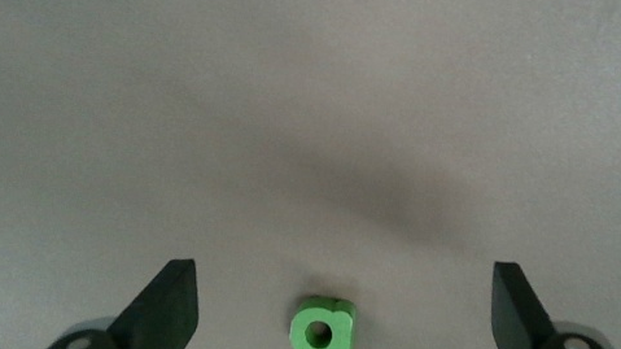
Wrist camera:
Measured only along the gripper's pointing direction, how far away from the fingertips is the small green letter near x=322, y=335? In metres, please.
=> 0.030 m
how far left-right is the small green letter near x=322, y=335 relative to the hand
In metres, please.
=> 0.011 m to the left
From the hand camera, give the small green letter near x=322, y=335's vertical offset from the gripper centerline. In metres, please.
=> 0.033 m down
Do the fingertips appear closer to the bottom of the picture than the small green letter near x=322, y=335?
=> no
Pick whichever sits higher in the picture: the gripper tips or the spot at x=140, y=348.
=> the gripper tips
